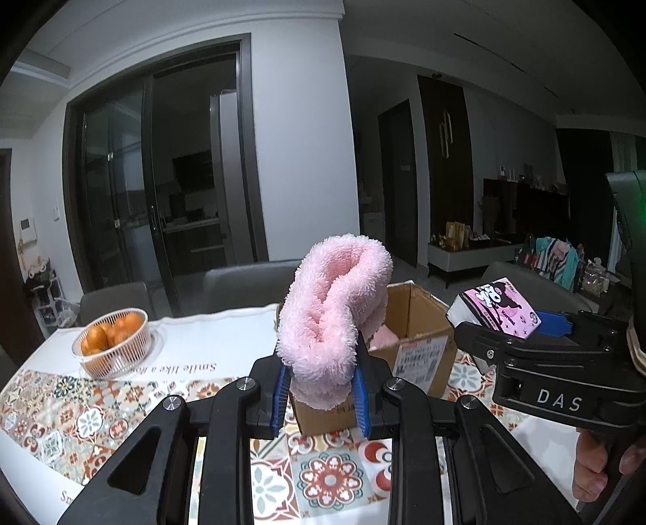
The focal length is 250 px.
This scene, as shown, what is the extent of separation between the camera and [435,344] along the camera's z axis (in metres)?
0.273

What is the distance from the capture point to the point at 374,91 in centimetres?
257.3

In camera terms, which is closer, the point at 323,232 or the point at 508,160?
the point at 323,232

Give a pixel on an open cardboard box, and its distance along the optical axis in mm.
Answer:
[420, 347], 269 mm

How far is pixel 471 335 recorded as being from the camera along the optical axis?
124 mm

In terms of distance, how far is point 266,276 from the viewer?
0.736 meters

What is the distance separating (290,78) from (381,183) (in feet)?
8.190

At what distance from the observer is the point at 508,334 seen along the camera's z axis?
0.104m

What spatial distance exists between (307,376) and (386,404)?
0.105ft

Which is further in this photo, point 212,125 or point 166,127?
point 166,127

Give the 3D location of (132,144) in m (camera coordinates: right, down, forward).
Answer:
(-1.259, -0.873, 1.139)

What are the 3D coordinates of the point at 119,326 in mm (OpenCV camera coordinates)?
(-532, 138, 490)

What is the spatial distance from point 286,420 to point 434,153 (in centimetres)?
266.2

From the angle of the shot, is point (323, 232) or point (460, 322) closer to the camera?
point (460, 322)

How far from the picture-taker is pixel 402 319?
0.424 m

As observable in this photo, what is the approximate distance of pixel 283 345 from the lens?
9.2 cm

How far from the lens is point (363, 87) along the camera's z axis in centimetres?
248.2

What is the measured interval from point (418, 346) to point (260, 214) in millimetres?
1297

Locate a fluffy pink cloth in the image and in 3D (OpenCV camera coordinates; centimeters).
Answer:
[335,307], at (0.6, 1.3, 10.1)

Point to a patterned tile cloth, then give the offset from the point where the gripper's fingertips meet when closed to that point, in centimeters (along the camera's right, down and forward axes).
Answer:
[331, 477], offset (1.5, 21.6, 10.2)
